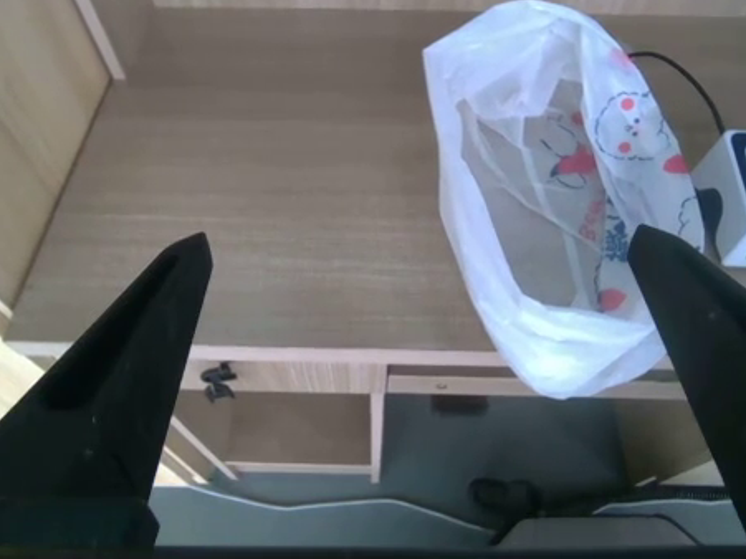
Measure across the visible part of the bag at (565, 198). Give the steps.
Actual size ≈ 33.9 cm
Opposite edges: (494, 6), (632, 377)
Size in the image = sqrt((632 - 494)^2 + (377 - 6)^2) = 396 px
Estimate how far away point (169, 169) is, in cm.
55.6
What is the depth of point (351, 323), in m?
0.464
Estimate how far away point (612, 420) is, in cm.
115.3
